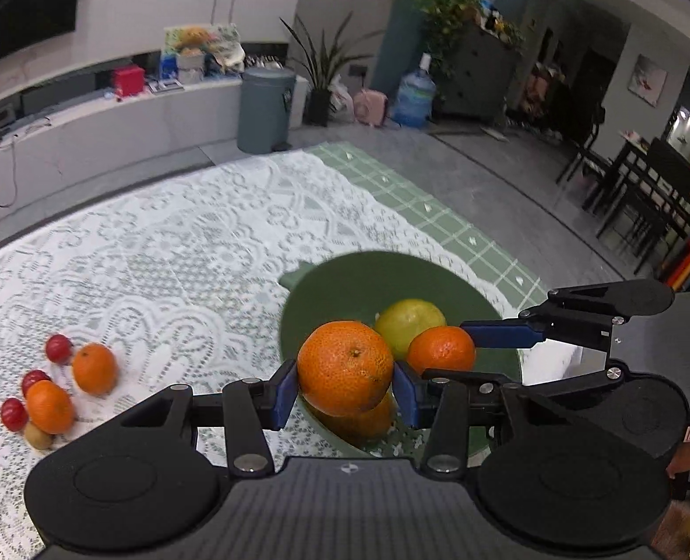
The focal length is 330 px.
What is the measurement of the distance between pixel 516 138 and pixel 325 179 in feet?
11.584

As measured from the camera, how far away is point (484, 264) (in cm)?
46.8

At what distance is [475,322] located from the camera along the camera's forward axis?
201 millimetres

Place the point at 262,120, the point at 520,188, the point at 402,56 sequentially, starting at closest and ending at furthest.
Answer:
1. the point at 262,120
2. the point at 520,188
3. the point at 402,56

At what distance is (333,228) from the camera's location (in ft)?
1.468

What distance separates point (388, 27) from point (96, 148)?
2.004 meters

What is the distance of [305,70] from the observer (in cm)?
166.7

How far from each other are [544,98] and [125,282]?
212.02 inches

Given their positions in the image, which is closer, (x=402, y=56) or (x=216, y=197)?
(x=216, y=197)

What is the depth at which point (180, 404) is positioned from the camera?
0.263 feet

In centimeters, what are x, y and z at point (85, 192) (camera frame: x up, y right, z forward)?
(37.6, -109.0, 103.2)

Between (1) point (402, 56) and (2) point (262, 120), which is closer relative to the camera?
(2) point (262, 120)

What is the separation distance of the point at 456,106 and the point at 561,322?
9.539ft

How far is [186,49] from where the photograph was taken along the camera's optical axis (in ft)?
3.786

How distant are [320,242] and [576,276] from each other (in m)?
1.487

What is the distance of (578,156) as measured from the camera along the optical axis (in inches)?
93.76

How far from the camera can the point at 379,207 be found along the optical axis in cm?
51.4

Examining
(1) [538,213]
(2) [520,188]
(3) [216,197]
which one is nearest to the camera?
(3) [216,197]

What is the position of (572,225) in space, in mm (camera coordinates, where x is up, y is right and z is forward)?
(369, 1492, 1778)

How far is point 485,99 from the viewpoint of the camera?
266.7 centimetres

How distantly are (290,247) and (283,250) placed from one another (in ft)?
0.038

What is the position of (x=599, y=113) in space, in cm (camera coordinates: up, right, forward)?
(147.1, 219.7, 193.3)

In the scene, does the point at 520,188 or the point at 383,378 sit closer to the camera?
the point at 383,378
